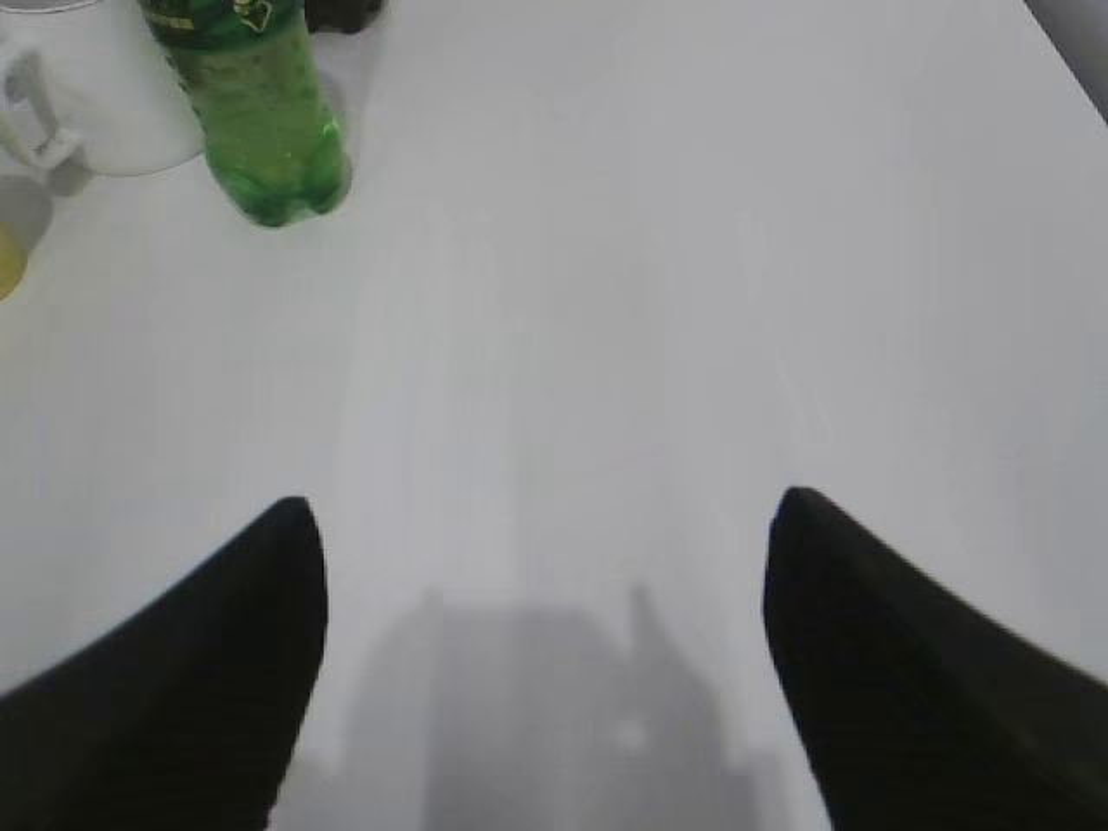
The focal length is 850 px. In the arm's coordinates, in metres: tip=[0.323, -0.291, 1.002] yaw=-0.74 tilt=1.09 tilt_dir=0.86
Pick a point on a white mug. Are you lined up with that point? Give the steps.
White mug: pixel (78, 96)
Spot straight below the gripper: (579, 816)
Error right in the image ≈ -0.198 m
Error up in the image ≈ 0.264 m
Image right, in the arm's axes = (cos(yaw), sin(yaw)) = (cos(-0.74), sin(-0.74)) = (0.738, -0.674)
Image up, in the arm's axes = (-sin(yaw), cos(yaw)) = (0.674, 0.738)
Move = error right × image right + error up × image up = -0.198 × (0.738, -0.674) + 0.264 × (0.674, 0.738) = (0.032, 0.328) m
Goal = tip + move = (0.323, -0.291) + (0.032, 0.328) = (0.355, 0.037) m
Distance to move = √(0.032² + 0.328²) = 0.330 m
Lined up (within 0.02 m)? 0.330 ≥ 0.02, so no
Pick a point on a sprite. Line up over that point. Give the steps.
Sprite: pixel (251, 104)
Spot straight below the gripper: (579, 816)
Error right in the image ≈ -0.114 m
Error up in the image ≈ 0.232 m
Image right, in the arm's axes = (cos(yaw), sin(yaw)) = (cos(-0.74), sin(-0.74)) = (0.738, -0.674)
Image up, in the arm's axes = (-sin(yaw), cos(yaw)) = (0.674, 0.738)
Move = error right × image right + error up × image up = -0.114 × (0.738, -0.674) + 0.232 × (0.674, 0.738) = (0.072, 0.248) m
Goal = tip + move = (0.323, -0.291) + (0.072, 0.248) = (0.395, -0.043) m
Distance to move = √(0.072² + 0.248²) = 0.258 m
Lined up to begin with (within 0.02 m)? 0.258 ≥ 0.02, so no
